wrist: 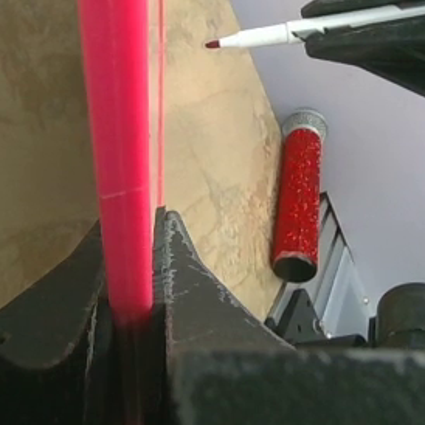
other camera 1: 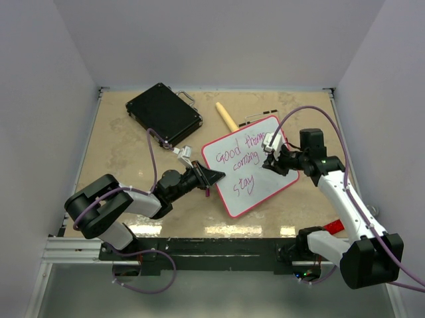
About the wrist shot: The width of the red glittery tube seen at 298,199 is 3.9 centimetres.
